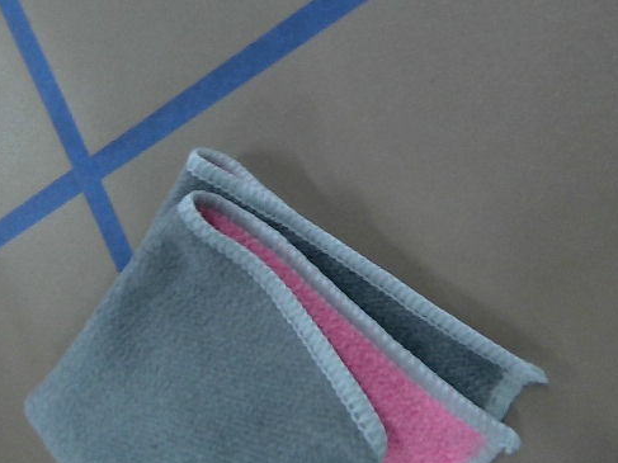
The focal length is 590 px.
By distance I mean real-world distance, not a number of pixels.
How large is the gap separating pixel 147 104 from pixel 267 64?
5.0 centimetres

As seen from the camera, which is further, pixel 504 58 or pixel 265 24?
pixel 265 24

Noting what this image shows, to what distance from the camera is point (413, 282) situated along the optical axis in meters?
0.18

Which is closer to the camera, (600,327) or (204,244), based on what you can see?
(600,327)

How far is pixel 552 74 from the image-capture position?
0.16 metres

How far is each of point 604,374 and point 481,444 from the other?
40 mm

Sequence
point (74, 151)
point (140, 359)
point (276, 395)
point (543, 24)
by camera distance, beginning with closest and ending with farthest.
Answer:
point (543, 24) < point (276, 395) < point (140, 359) < point (74, 151)

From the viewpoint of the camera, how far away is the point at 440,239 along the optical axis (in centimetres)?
17.7

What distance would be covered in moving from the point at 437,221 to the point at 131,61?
0.409 ft

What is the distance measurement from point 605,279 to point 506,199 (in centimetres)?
3.4

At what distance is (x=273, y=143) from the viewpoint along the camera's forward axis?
19.4cm

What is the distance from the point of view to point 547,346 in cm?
16.9

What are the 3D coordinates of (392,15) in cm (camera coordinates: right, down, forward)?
(2.5, -6.5, 17.3)

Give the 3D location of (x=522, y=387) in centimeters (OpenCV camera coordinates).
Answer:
(6.1, 4.5, 17.0)

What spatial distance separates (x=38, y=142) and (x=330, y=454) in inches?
6.46

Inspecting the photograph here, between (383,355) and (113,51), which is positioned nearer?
(383,355)

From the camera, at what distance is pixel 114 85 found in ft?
0.71

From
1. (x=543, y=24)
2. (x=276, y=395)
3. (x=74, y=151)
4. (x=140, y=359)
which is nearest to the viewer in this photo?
(x=543, y=24)

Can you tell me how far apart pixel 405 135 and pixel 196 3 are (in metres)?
0.09

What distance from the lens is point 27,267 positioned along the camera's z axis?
0.25m

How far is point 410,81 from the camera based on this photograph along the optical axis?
6.84 inches

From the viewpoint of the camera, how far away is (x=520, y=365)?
0.553 feet

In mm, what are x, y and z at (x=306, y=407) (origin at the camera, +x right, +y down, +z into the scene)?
(-1, 53, 179)
